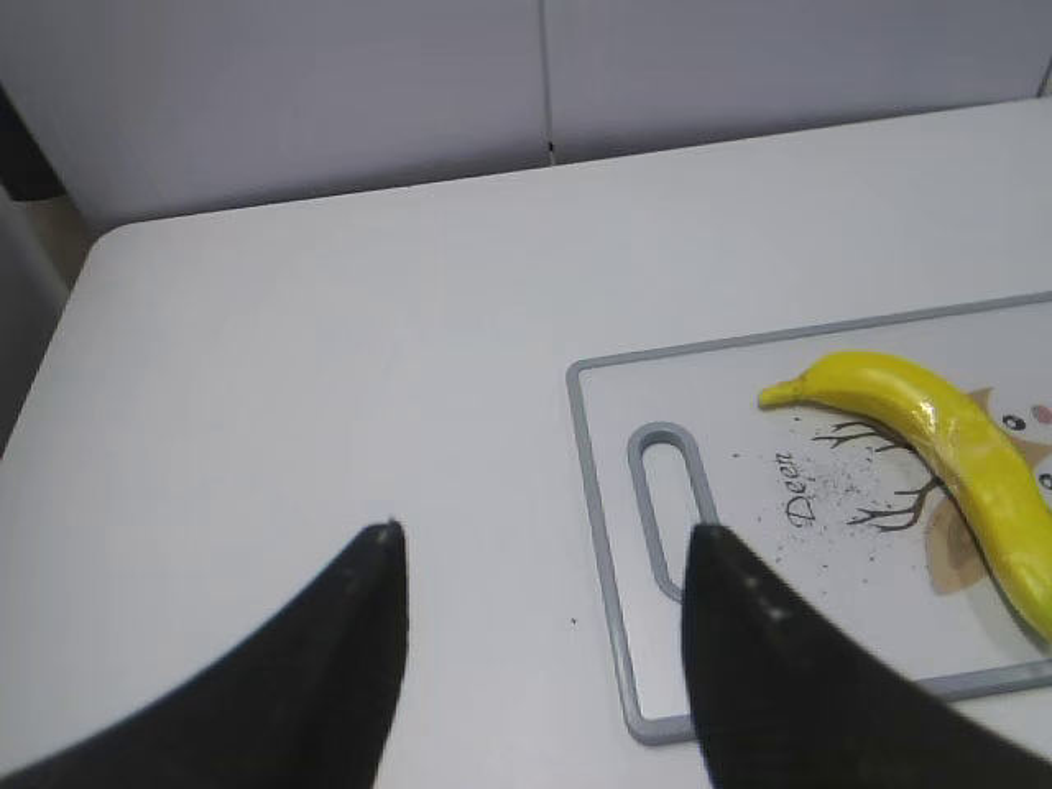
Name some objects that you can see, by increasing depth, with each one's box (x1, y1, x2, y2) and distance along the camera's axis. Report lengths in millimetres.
- yellow banana: [759, 352, 1052, 641], 398 mm
- white cutting board: [570, 301, 1052, 718], 425 mm

